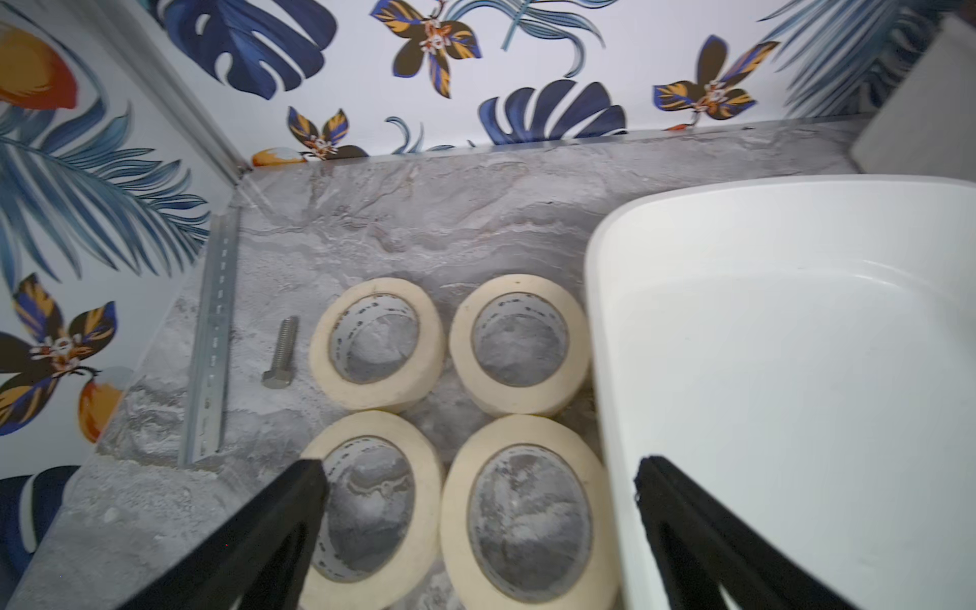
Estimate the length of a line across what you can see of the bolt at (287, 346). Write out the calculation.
Physical size ~ 7.4 cm
Edges: (273, 388), (298, 317)
Apparent size = sqrt((298 - 273)**2 + (388 - 317)**2) = 75 px
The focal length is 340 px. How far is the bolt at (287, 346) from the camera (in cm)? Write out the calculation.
Distance = focal length * physical size / apparent size = 340 * 7.4 / 75 = 33.5 cm
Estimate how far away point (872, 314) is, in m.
0.290
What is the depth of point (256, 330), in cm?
35.7
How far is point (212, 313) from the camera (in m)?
0.373
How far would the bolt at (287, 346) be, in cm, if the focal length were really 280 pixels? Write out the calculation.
Distance = focal length * physical size / apparent size = 280 * 7.4 / 75 = 27.6 cm
